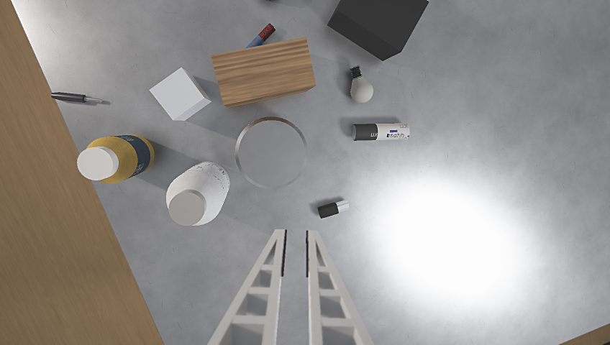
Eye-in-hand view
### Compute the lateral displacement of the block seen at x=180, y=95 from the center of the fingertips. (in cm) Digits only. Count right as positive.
-12.2

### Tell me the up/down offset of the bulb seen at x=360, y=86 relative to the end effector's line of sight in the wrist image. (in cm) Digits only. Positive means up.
2.6

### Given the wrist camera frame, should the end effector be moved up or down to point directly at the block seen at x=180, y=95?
up

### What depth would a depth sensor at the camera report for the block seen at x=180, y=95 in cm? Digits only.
34.0

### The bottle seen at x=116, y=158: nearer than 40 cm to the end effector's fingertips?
yes

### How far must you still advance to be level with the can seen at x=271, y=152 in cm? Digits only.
23.1

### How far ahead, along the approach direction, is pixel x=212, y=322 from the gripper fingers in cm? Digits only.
19.6

